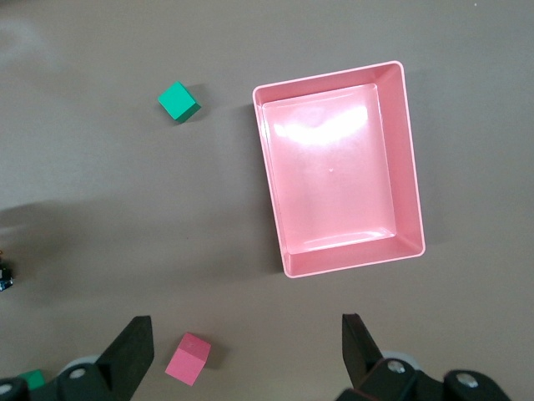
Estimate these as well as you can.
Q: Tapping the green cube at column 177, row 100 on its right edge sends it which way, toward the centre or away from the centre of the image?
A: away from the centre
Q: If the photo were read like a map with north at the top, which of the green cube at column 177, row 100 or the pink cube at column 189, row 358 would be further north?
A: the green cube
